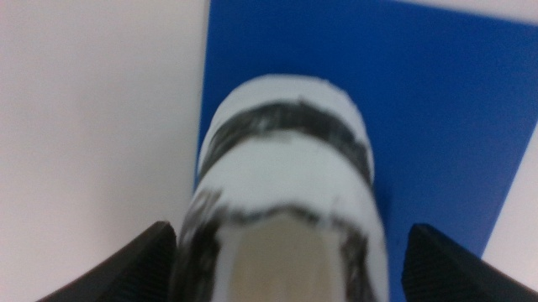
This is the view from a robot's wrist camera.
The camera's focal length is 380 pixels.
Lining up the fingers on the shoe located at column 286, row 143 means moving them zero centimetres to the left and four centimetres up.
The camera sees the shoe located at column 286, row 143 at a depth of nine centimetres.
